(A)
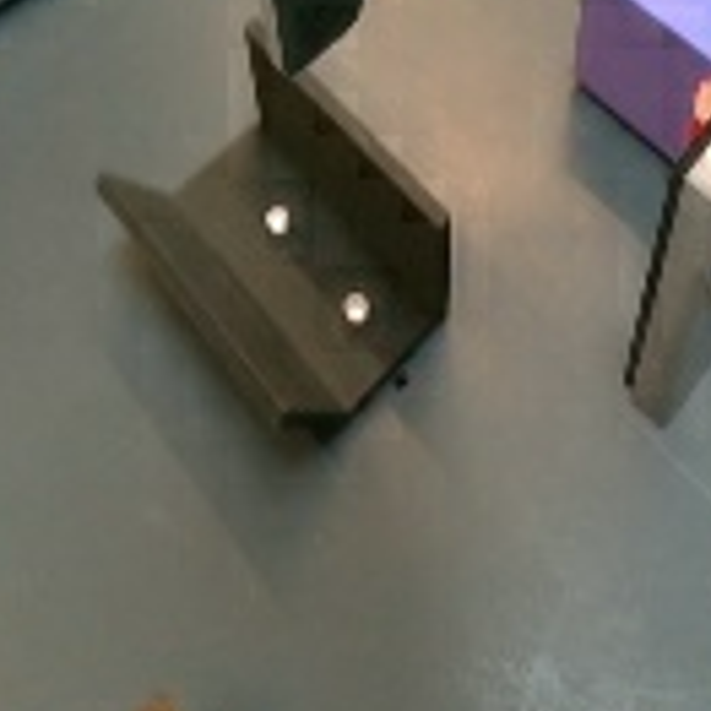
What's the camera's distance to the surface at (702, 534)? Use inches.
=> 12.1 inches, roughly.
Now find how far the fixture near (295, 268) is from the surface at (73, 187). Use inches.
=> Around 4.6 inches, point to point.
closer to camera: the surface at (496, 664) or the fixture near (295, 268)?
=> It's the surface at (496, 664).
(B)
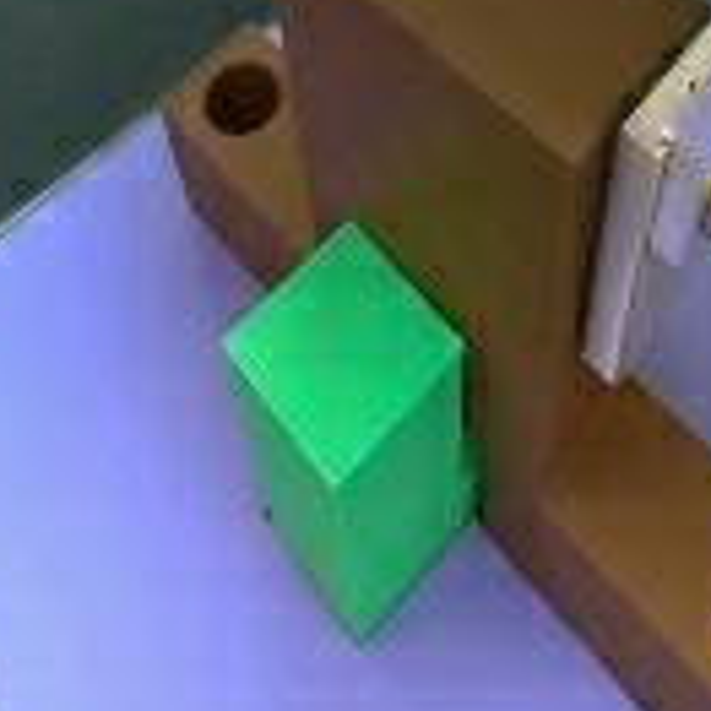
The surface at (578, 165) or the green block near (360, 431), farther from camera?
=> The green block near (360, 431) is the more distant one.
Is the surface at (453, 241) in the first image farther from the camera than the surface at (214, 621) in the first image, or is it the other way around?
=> Looks like the surface at (453, 241) in the first image.
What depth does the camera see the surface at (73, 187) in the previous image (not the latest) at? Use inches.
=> 15.8 inches or so.
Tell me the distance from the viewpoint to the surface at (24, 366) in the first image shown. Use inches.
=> I'd estimate 14.3 inches.
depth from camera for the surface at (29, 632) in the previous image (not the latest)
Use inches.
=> Close to 12.4 inches.
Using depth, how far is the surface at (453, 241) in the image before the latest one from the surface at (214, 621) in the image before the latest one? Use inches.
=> approx 6.2 inches
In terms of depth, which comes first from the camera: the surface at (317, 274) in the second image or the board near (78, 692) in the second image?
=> The surface at (317, 274) in the second image.
